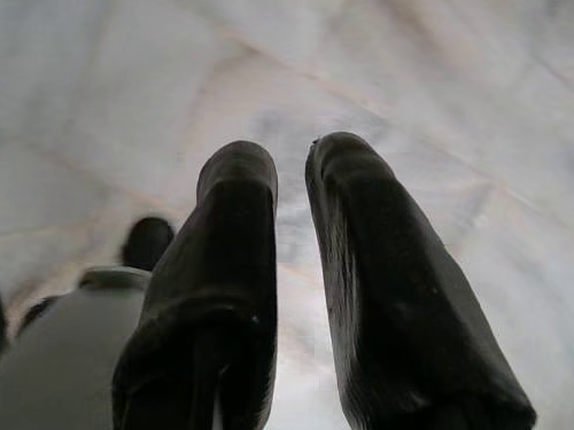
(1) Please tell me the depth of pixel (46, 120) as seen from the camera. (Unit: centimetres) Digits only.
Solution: 60.0
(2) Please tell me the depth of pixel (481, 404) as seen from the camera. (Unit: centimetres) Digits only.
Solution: 7.3
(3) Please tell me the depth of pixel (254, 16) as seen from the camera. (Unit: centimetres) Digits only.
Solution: 63.6
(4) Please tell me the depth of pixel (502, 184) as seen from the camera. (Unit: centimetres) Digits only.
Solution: 72.7
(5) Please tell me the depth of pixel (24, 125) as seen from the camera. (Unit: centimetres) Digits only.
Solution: 59.7
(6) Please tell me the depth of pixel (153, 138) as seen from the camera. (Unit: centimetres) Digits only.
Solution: 61.8
